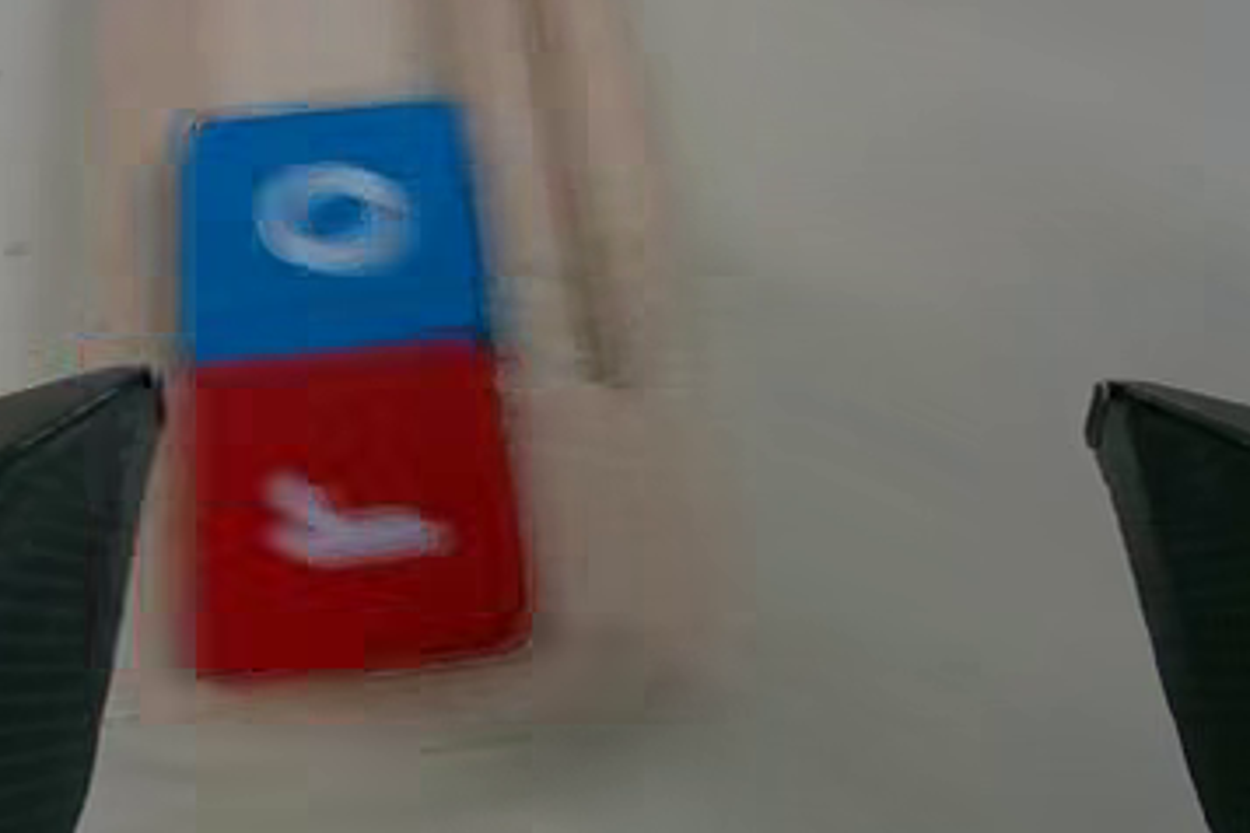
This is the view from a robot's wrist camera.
estimated width of the red block at [358, 544] (cm) = 3.1
the blue square plastic-looking block at [327, 218] width across (cm) = 3.2
the red block at [358, 544] → the blue square plastic-looking block at [327, 218] length (cm) = 3.9
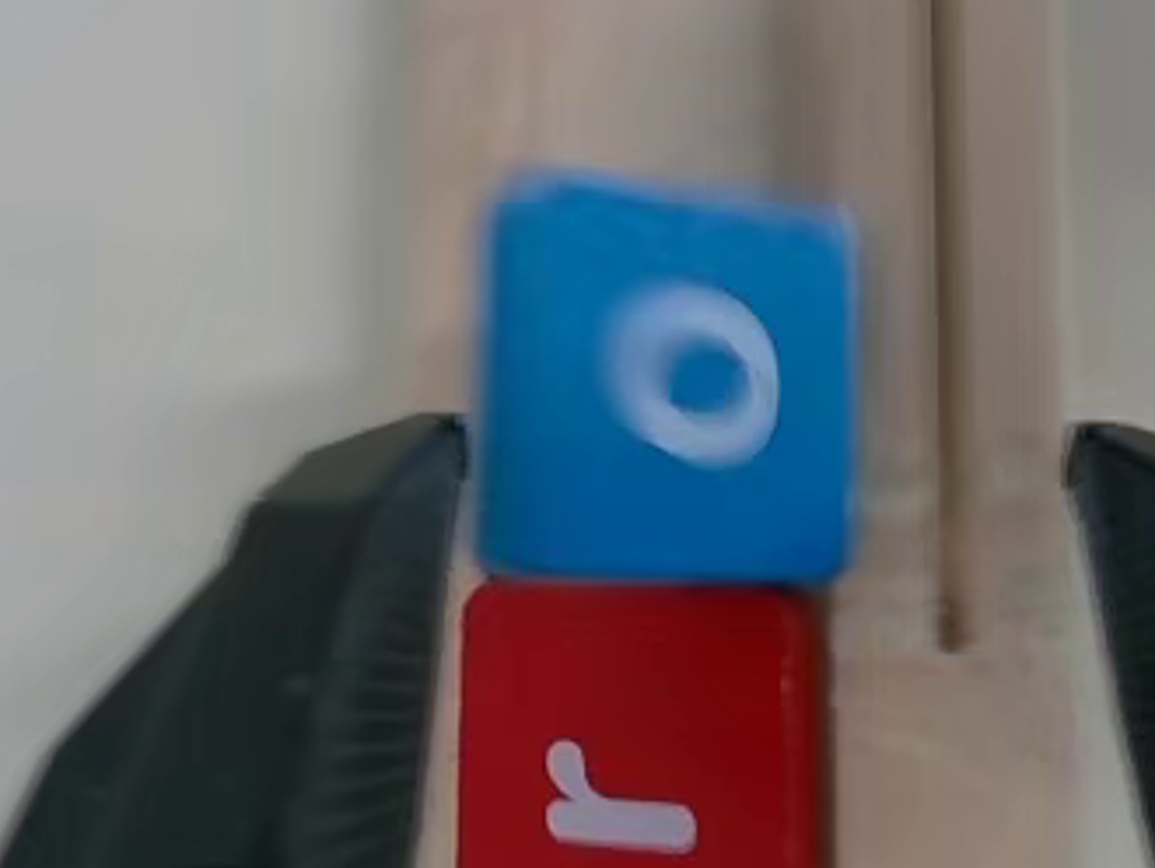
the red block at [642, 722] → the blue square plastic-looking block at [663, 334] length (cm) = 3.2
